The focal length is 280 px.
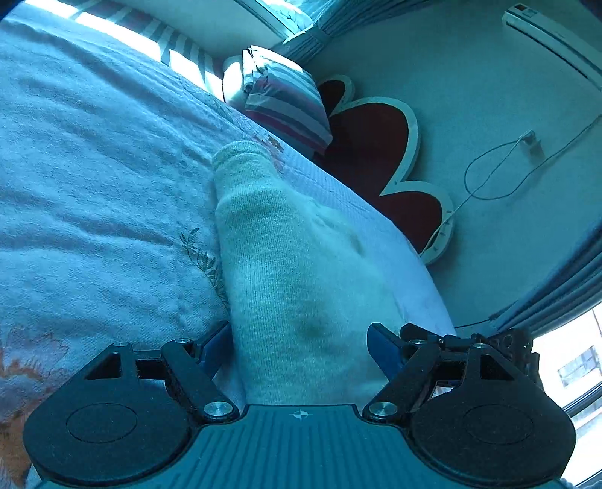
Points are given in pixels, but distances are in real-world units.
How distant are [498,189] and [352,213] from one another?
0.981 m

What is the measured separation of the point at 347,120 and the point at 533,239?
1179mm

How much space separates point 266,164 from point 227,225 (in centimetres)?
5.0

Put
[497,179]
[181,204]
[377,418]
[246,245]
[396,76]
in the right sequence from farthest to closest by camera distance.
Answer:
[396,76], [497,179], [181,204], [246,245], [377,418]

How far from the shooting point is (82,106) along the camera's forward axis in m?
0.124

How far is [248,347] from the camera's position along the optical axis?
120 mm

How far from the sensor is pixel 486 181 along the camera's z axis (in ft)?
3.399

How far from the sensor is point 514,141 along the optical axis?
37.42 inches

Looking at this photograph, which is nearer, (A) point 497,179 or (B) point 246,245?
(B) point 246,245

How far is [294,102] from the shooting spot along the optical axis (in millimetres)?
1106

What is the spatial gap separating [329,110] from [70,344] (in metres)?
1.828

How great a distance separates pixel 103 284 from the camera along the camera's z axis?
0.105 metres

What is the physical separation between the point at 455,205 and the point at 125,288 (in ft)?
4.278

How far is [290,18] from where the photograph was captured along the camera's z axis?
1.473 metres

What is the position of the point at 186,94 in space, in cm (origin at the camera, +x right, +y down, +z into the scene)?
(-11.7, -17.3, 23.8)

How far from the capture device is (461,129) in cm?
113.5

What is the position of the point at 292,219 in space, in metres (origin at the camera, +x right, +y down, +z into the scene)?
(-0.004, -0.023, 0.153)

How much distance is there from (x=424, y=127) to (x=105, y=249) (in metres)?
1.546

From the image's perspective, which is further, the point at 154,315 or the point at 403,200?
the point at 403,200

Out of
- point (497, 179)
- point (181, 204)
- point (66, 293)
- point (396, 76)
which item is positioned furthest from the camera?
point (396, 76)

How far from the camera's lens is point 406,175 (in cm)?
122.7

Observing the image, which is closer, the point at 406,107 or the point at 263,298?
the point at 263,298

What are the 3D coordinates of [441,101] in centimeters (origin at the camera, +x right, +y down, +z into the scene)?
(77.3, -87.2, 121.3)
